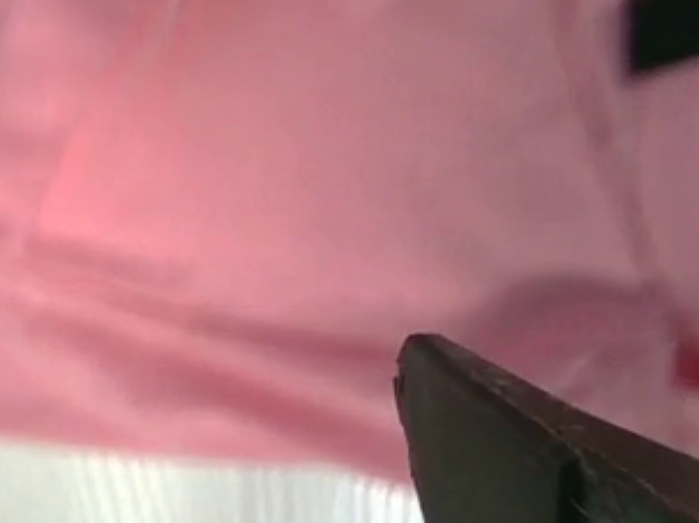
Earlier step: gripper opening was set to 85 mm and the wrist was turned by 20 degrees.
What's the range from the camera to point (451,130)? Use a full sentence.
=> The distance from the camera to point (451,130) is 21.6 cm.
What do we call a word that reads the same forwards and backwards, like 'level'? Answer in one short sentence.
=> It is called a palindrome.
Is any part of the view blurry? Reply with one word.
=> Yes
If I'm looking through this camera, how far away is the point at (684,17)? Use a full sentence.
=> Looking through the camera, the point at (684,17) is about 20.1 cm away.
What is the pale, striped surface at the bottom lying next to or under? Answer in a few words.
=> The pink fabric
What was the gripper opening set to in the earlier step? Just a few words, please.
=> 85 mm
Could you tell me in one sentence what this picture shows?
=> A blurry close-up shows wrinkled pink fabric on a pale surface, with a dark gripper finger reaching in from the lower right and a black patch in the upper right corner.
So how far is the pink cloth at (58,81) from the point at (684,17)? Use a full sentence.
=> The distance from the pink cloth at (58,81) to the point at (684,17) is 12.4 cm.
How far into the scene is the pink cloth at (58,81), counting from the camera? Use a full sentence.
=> Relative to the camera, the pink cloth at (58,81) sits at a depth of 21.0 cm.
